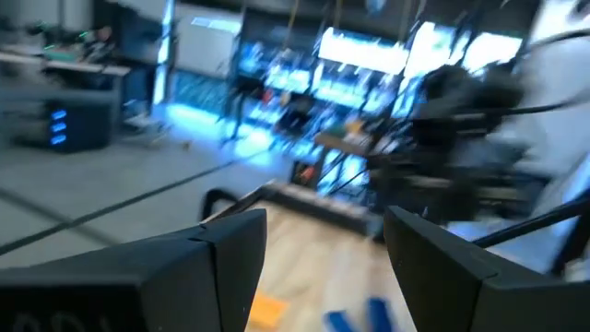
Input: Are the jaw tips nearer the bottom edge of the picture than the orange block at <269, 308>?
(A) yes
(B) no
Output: (B)
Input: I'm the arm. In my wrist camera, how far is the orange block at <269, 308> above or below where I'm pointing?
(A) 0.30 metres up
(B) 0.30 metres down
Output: (B)
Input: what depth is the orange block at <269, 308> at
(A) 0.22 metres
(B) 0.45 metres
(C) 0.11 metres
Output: (B)
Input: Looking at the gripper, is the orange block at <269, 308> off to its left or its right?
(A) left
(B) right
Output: (A)
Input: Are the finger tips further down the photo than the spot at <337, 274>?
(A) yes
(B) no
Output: (B)
